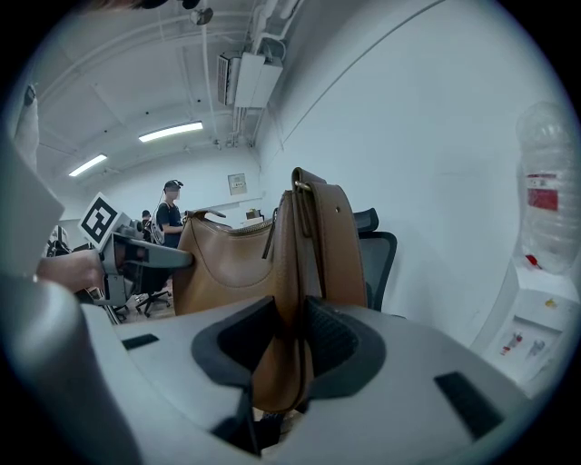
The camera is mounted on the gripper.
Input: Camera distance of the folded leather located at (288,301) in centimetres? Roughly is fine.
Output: 10 centimetres
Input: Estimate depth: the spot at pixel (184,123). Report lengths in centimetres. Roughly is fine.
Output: 153 centimetres
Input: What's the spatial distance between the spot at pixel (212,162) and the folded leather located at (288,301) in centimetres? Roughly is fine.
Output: 411 centimetres
